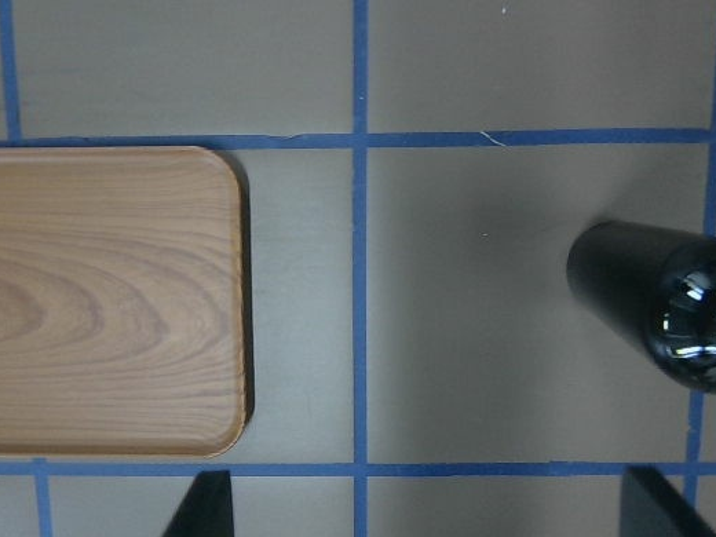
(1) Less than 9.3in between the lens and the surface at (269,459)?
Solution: No.
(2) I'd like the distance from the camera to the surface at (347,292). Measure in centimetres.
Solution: Around 45.8cm.
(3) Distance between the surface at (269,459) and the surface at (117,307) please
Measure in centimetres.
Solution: Around 15.7cm.
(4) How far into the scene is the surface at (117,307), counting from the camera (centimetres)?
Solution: Around 46.8cm.
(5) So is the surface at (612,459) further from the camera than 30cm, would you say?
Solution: Yes.
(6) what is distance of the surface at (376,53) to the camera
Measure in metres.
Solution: Around 0.431m.
